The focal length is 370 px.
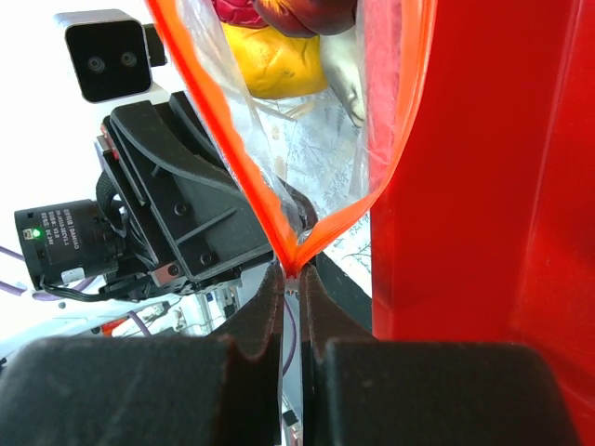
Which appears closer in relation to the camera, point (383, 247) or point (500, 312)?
point (383, 247)

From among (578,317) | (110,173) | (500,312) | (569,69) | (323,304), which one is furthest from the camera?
(110,173)

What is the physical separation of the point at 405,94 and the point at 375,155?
22 millimetres

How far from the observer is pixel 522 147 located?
0.467 feet

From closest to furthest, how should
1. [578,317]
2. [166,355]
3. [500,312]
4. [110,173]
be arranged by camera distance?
[166,355] → [578,317] → [500,312] → [110,173]

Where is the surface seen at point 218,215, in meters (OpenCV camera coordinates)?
(-0.038, -0.006, 0.175)

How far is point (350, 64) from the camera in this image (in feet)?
0.60

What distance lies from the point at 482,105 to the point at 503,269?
78 millimetres

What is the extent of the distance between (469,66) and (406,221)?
56mm

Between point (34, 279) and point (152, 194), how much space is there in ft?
0.36

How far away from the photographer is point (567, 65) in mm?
130

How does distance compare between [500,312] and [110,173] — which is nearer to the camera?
[500,312]

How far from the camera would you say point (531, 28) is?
123 millimetres

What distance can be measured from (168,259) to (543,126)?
188mm

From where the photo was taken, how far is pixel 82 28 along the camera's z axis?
0.19 meters

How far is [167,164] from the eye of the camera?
6.83 inches

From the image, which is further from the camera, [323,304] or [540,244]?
[540,244]

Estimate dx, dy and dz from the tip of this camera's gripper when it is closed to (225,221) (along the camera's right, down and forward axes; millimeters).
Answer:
(-33, -22, 26)

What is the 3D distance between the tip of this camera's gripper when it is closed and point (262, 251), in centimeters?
1.9

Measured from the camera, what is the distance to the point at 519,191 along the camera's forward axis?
0.15 m

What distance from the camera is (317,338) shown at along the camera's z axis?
7.7cm

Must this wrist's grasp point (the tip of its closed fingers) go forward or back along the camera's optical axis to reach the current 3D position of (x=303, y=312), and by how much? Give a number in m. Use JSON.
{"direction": "back", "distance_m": 0.053}

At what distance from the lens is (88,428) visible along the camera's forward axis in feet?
0.10

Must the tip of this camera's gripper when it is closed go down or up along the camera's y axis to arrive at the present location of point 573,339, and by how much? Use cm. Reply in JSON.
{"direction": "down", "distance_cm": 3.0}

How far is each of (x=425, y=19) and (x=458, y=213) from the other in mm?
76

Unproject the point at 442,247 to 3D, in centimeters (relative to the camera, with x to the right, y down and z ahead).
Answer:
(5.9, 0.8, 14.7)

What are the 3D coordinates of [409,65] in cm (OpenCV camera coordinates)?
(3.1, -4.5, 10.0)
